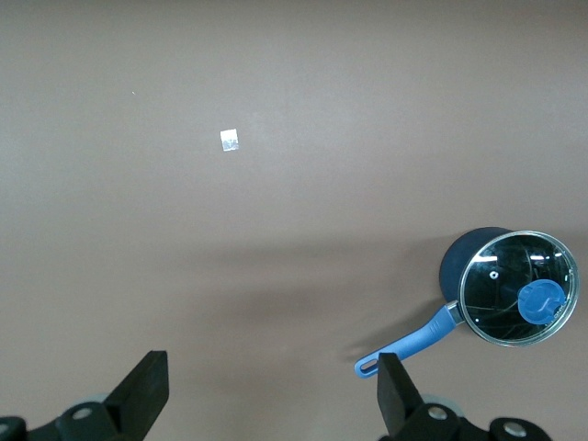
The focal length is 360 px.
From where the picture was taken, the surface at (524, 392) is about 62 cm away.
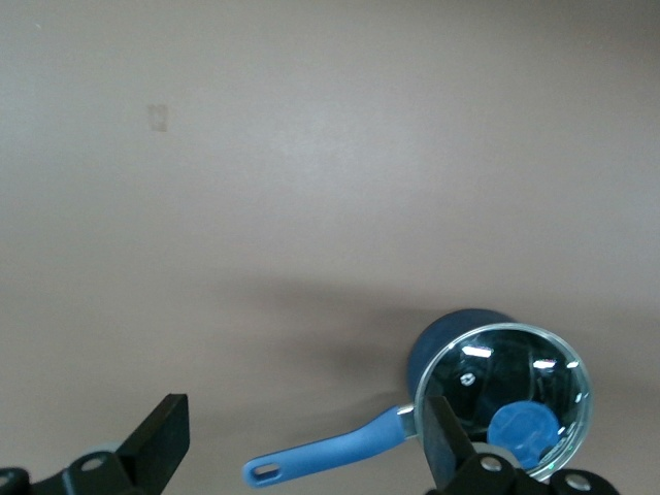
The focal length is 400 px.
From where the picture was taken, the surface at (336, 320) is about 47 cm away.
